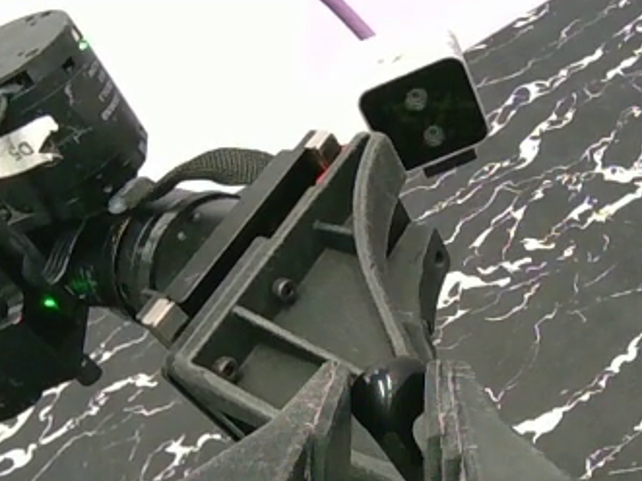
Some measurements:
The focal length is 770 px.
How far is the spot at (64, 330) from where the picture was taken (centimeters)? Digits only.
30.9
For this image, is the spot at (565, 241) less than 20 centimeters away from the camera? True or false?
False.
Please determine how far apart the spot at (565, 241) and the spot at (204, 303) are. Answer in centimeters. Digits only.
30.3
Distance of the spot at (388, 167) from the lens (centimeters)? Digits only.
24.9
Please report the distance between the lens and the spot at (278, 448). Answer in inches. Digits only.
3.8
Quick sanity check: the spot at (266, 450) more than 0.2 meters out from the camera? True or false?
False.
